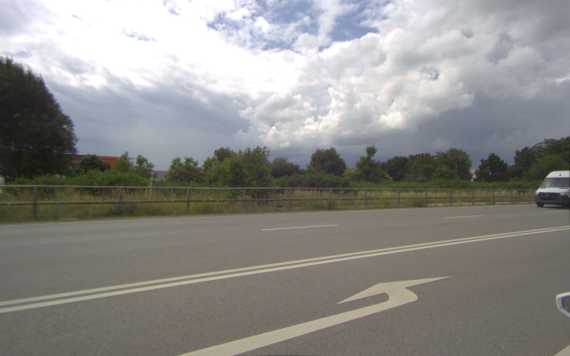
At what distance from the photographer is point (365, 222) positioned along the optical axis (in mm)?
10584

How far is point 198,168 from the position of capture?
39251mm

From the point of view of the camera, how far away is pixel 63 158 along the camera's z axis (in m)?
30.2

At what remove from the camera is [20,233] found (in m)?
7.34

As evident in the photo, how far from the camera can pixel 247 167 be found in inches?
748

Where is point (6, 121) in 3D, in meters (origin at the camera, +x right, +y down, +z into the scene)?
(-24.52, -4.97, 25.57)

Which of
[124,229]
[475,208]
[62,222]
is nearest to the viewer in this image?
[124,229]

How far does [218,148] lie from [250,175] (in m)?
34.4

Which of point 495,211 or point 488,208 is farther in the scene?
point 488,208

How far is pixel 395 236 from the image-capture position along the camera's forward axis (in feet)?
26.2

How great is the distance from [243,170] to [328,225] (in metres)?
10.3

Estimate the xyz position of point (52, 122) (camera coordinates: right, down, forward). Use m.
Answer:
(-22.22, -5.23, 27.64)

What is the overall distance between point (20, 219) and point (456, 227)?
45.9 ft

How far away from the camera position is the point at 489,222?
11.2m

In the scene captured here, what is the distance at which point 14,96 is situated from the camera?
84.2ft

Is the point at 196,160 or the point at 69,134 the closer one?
the point at 69,134

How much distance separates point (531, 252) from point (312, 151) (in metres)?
65.4

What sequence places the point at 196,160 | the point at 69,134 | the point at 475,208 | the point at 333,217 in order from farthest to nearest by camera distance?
the point at 196,160 → the point at 69,134 → the point at 475,208 → the point at 333,217

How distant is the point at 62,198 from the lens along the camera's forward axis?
36.0 ft

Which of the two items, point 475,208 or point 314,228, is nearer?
point 314,228

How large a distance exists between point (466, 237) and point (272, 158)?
6479cm

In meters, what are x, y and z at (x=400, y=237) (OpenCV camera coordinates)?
(3.00, 1.48, 7.78)

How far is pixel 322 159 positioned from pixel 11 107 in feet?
178
